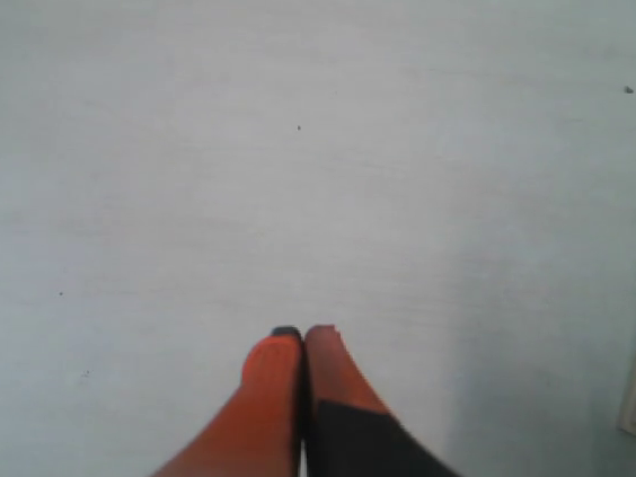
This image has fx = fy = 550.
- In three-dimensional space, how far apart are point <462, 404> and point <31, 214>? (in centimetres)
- around 24.3 centimetres
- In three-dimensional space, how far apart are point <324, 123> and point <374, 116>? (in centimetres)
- around 3.3 centimetres
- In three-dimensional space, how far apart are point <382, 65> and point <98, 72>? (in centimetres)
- around 16.9 centimetres
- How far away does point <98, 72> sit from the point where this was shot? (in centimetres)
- around 30.1 centimetres
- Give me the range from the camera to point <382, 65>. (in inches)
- around 13.7 inches
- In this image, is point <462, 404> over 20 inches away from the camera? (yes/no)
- no
